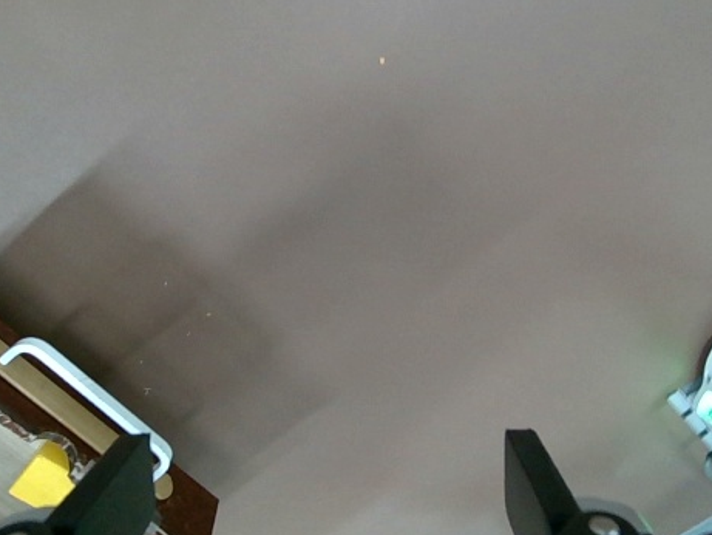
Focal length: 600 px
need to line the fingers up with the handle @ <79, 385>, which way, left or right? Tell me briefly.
That's left.

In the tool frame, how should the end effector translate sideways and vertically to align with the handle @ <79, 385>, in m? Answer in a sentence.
Move the gripper 0.222 meters to the left and 0.107 meters down.

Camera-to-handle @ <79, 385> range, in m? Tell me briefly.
That's 0.482 meters.

